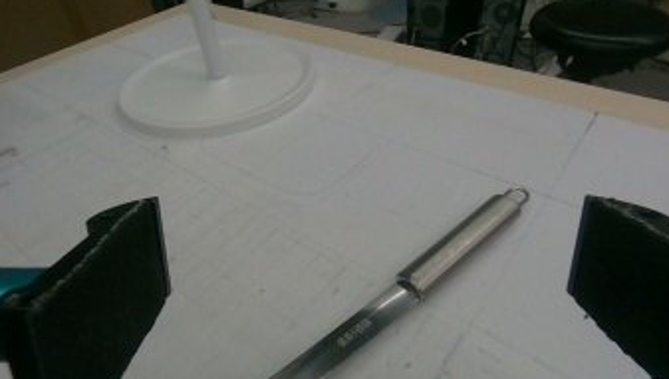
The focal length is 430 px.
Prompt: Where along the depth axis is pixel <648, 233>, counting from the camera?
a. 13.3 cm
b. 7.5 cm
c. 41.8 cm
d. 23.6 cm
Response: b.

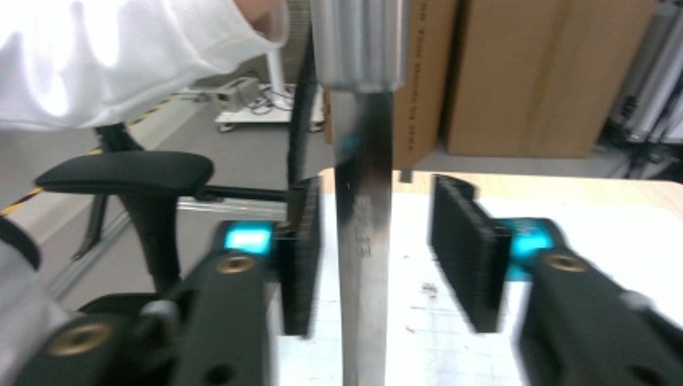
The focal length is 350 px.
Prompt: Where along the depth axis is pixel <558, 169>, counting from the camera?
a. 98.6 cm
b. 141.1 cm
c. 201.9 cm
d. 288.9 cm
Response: c.

